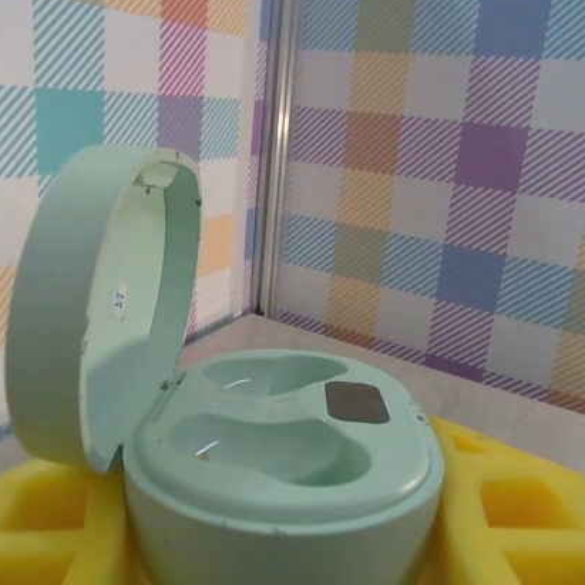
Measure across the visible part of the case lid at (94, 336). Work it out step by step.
Physical size ~ 3.6 cm
Endpoints: (70, 463), (130, 148)
Apparent size = sqrt((130 - 70)**2 + (463 - 148)**2) = 321 px
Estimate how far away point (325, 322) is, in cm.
95.5
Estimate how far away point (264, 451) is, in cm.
7.0
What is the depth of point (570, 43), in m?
0.696
